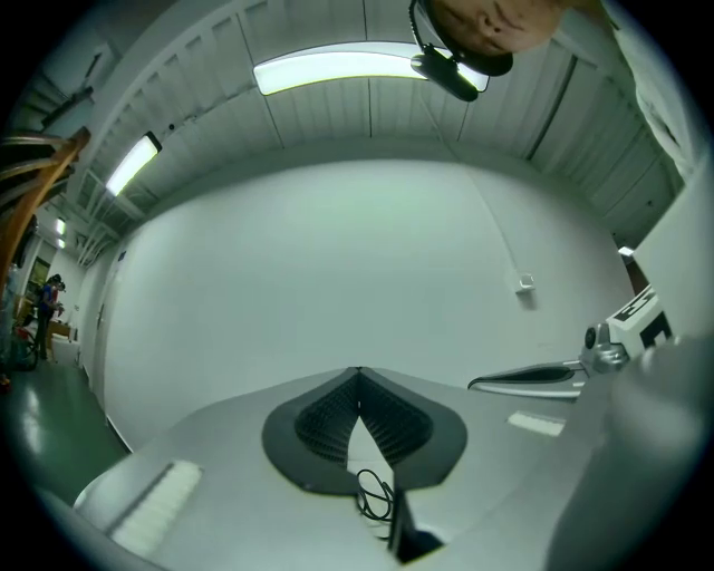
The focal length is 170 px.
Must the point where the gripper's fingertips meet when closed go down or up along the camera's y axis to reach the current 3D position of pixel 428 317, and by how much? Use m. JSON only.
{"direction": "down", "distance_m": 0.057}

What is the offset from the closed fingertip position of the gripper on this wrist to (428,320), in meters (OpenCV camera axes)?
(0.231, 0.068, 0.420)

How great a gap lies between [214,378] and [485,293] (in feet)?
3.621

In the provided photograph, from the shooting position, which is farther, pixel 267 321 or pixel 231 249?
pixel 231 249

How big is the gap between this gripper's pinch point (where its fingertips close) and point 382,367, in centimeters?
43.4

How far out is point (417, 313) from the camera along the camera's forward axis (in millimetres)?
542

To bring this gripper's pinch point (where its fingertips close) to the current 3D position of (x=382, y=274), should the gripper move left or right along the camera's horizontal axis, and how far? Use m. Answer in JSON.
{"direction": "right", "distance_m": 0.083}

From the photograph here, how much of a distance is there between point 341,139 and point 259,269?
1169 mm

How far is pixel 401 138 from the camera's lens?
102.2cm

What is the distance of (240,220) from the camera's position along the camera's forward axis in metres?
0.805

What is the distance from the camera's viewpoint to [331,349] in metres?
0.521

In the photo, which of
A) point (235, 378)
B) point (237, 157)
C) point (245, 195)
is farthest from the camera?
point (237, 157)

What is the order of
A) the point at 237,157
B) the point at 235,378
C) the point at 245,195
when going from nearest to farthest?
1. the point at 235,378
2. the point at 245,195
3. the point at 237,157

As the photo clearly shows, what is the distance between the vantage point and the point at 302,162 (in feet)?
3.177

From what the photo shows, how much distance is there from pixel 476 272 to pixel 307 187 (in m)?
0.933

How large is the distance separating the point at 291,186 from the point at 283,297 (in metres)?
0.677

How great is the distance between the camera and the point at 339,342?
528mm

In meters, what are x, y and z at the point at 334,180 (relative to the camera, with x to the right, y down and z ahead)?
(-0.128, -0.583, 0.847)

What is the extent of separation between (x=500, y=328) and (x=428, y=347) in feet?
0.952

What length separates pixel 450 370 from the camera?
0.461 m

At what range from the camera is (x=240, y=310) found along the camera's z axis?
1.966ft

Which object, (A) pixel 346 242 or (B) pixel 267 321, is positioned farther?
(A) pixel 346 242

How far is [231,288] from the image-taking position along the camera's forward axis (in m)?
0.642

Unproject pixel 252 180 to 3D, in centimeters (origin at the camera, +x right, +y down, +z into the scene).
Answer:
(-73.5, -73.5, 96.2)

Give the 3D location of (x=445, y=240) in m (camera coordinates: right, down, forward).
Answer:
(0.369, -0.184, 0.644)

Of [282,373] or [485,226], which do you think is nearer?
[282,373]

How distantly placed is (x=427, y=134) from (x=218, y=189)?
1717mm
